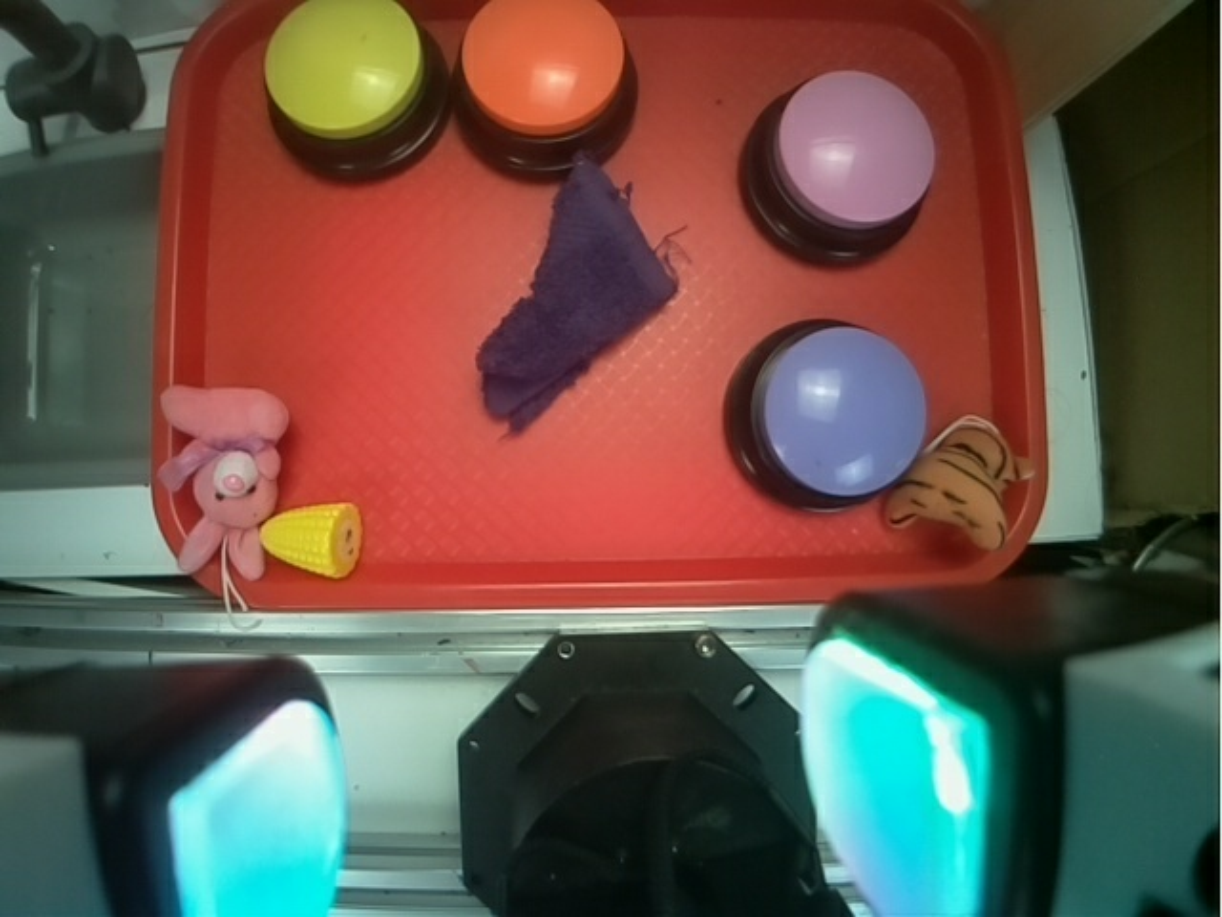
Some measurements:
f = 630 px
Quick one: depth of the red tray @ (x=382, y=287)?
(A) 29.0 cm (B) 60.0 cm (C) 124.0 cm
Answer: A
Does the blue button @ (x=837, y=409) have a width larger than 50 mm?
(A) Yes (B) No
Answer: A
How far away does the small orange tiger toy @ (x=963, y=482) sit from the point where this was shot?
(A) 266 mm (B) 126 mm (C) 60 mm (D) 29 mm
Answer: A
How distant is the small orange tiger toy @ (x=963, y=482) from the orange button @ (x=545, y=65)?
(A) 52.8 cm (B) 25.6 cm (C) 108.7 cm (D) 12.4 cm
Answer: B
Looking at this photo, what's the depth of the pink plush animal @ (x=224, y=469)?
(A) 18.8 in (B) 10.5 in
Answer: B
